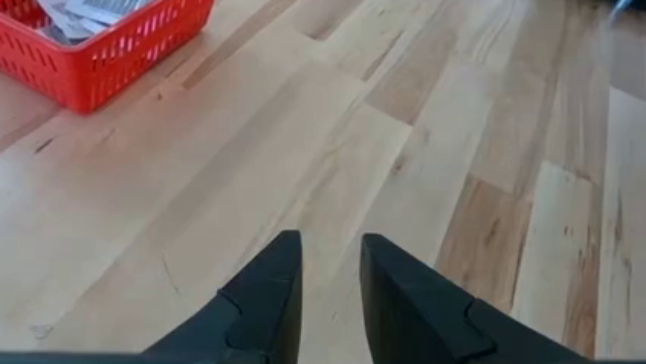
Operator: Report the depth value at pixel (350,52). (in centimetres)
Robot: 38.0 centimetres.
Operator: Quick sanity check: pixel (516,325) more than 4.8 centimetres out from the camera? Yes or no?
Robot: Yes.
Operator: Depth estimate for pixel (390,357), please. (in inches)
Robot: 3.4 inches.
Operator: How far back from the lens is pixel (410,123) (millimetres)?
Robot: 341 millimetres.
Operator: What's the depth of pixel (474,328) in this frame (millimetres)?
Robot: 66 millimetres.
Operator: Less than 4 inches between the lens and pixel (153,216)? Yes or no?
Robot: No.
